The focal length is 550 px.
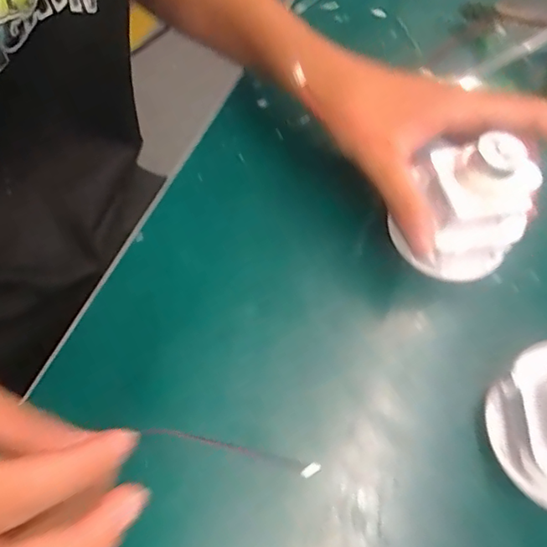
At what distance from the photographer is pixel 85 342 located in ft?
1.033

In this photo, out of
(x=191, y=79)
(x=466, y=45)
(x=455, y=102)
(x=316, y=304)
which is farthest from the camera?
(x=191, y=79)

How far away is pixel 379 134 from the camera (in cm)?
32.0

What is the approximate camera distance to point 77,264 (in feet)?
1.107

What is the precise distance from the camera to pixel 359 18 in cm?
48.0

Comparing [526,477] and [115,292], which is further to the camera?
[115,292]

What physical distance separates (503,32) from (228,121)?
0.784 ft

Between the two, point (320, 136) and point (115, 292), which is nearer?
point (115, 292)

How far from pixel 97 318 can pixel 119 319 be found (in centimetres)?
1.3

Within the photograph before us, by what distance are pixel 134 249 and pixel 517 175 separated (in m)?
0.223

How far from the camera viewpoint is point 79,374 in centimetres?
30.6

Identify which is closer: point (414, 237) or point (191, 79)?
point (414, 237)

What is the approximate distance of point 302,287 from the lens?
0.350m

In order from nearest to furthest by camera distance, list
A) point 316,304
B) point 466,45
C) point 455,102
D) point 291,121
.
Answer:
point 455,102, point 316,304, point 291,121, point 466,45

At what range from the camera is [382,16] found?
476 mm

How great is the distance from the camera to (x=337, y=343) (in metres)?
0.336

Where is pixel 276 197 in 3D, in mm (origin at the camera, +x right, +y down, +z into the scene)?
(1, -53, 379)

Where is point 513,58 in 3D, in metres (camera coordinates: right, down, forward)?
(0.187, -0.170, 0.445)

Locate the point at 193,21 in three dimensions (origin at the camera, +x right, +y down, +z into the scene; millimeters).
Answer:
(-59, -186, 391)

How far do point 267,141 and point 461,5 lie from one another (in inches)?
9.09

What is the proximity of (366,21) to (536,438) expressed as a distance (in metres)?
0.361

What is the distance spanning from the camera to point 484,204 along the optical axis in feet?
0.984

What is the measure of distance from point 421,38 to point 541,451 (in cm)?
33.9
